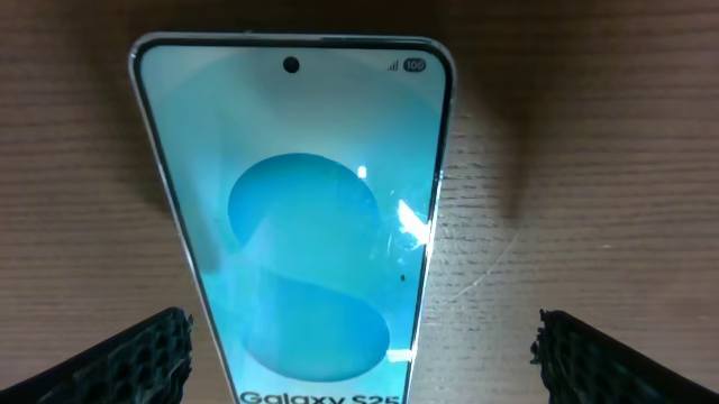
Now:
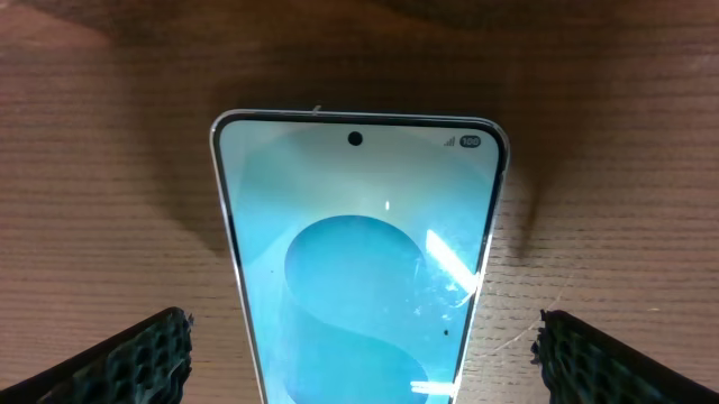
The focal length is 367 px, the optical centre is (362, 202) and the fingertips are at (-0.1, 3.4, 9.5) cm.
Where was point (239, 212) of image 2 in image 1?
[172, 152]
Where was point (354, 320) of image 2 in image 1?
[308, 270]
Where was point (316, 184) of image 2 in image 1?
[253, 119]
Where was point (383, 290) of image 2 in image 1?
[336, 236]
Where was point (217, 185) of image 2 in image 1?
[145, 125]
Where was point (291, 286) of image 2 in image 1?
[238, 236]
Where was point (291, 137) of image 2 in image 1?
[221, 65]
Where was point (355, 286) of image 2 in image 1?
[306, 233]
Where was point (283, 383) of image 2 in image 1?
[241, 342]
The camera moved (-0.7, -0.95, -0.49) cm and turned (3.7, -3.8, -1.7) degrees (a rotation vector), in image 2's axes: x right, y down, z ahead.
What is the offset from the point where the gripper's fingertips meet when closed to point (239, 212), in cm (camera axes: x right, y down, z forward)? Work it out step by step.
Same point in image 1: (172, 152)
Lens distortion: small
Corrected for the turn = (172, 152) rotated by (-3.7, 3.8, 1.7) degrees = (204, 172)
Shift in y = 172 - 212 = -40 px
Pixels from centre = 172 - 202 = -30 px
Depth = (focal length * move down - pixels from centre * move ahead) / shift = (367 * (-0.95) - (-30) * (-0.49)) / (-40) = (-348.65 - 14.7) / (-40) = -363.35 / (-40) = 9.1 cm
Right of the camera = (x - centre x) * depth / focal length = (239 - 362) * 9.1 / 367 = -3.0 cm
Down from the camera = (y - centre y) * depth / focal length = (212 - 202) * 9.1 / 367 = 0.2 cm
From the fingertips = (right, down, depth) - fingertips = (-3.0, 0.2, 9.1) - (-0.1, 3.4, 9.5) = (-2.9, -3.2, -0.4) cm
Would closing now pinch that exact spot? no
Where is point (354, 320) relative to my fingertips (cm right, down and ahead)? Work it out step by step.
Same point in image 1: (308, 270)
Lens distortion: small
Corrected for the turn = (308, 270) rotated by (-3.7, 3.8, 1.7) degrees = (330, 293)
Shift in y = 293 - 320 = -27 px
Pixels from centre = 293 - 202 = 91 px
Depth = (focal length * move down - pixels from centre * move ahead) / shift = (367 * (-0.95) - 91 * (-0.49)) / (-27) = (-348.65 - (-44.59)) / (-27) = -304.06 / (-27) = 11.3 cm
Right of the camera = (x - centre x) * depth / focal length = (354 - 362) * 11.3 / 367 = -0.2 cm
Down from the camera = (y - centre y) * depth / focal length = (320 - 202) * 11.3 / 367 = 3.6 cm
From the fingertips = (right, down, depth) - fingertips = (-0.2, 3.6, 11.3) - (-0.1, 3.4, 9.5) = (-0.1, 0.2, 1.8) cm
Would closing now pinch that exact spot? maybe
